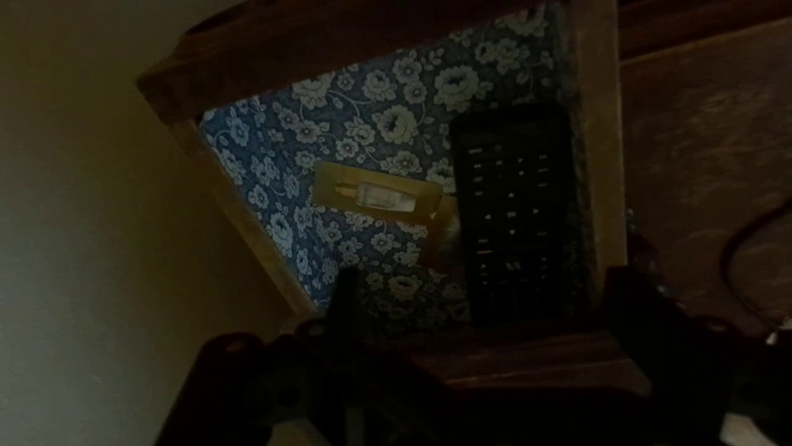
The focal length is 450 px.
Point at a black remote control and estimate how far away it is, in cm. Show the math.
Position in the image: (510, 141)
Edges: (459, 220), (567, 208)
Size in pixels = sqrt((567 - 459)^2 + (220 - 208)^2) = 109 px
Physical size: about 5.5 cm
Distance = focal length * physical size / size in pixels = 450 * 5.5 / 109 = 22.7 cm
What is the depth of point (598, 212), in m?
0.20
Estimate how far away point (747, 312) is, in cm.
35.7
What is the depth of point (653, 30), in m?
0.24
